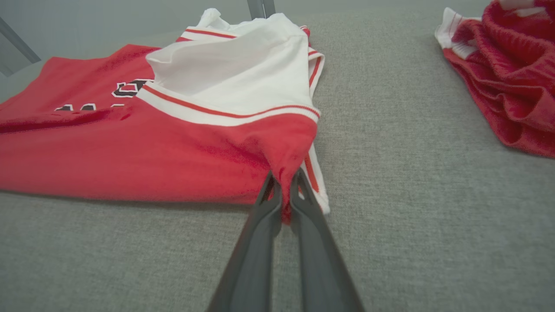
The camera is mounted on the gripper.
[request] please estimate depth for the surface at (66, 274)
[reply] I'd estimate 4.8 inches.
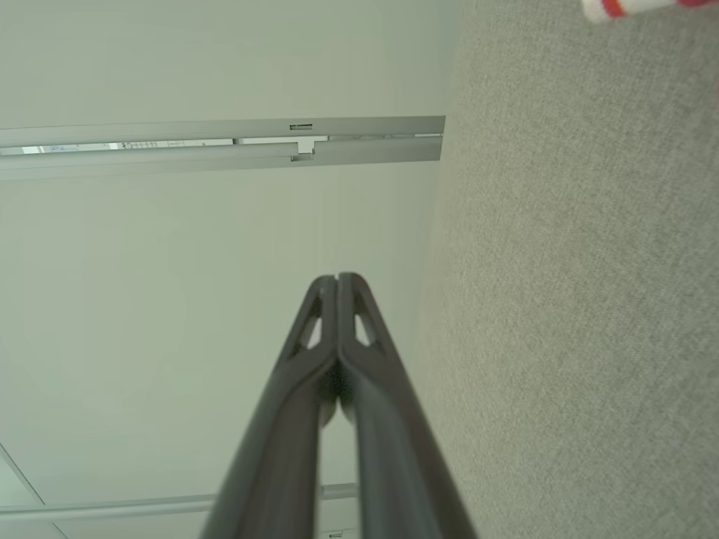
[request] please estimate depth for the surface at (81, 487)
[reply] I'd estimate 39.0 inches.
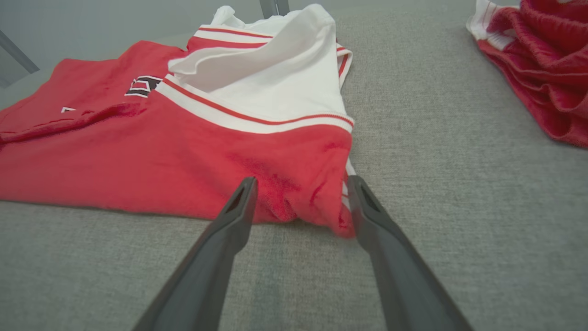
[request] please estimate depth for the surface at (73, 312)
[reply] I'd estimate 4.5 inches.
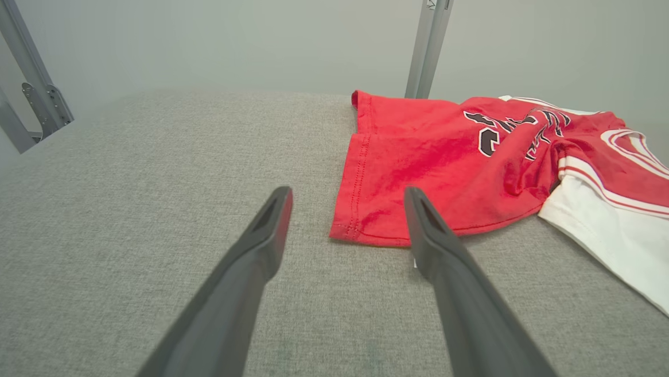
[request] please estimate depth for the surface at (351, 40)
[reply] I'd estimate 22.7 inches.
